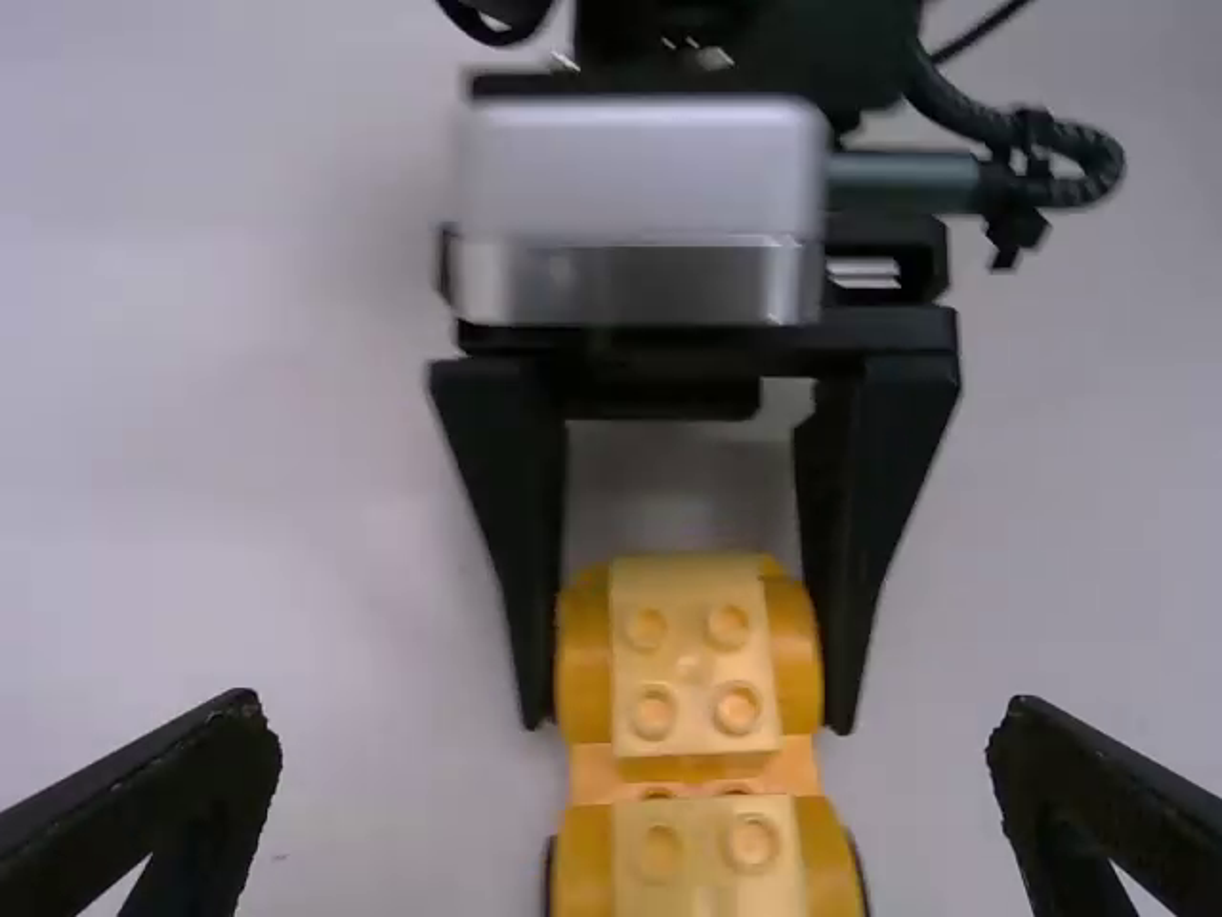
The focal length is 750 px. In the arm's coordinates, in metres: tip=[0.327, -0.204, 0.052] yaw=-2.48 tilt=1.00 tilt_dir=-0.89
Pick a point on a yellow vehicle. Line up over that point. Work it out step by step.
Yellow vehicle: at (690, 669)
Where the gripper would land: (642, 792)
Error right in the picture ~ 0.010 m
Error up in the picture ~ 0.023 m
Picture right, in the arm's axes = (cos(yaw), sin(yaw)) = (cos(-2.48), sin(-2.48)) = (-0.789, -0.614)
Picture up, in the arm's axes = (-sin(yaw), cos(yaw)) = (0.614, -0.789)
Move = error right * picture right + error up * picture up = 0.010 * (-0.789, -0.614) + 0.023 * (0.614, -0.789) = (0.006, -0.024) m
Target = tip + move = (0.327, -0.204) + (0.006, -0.024) = (0.333, -0.228) m
Length of the move = sqrt(0.006**2 + (-0.024)**2) = 0.025 m
Lined up to begin with (within 0.02 m)? 0.025 >= 0.02, so no
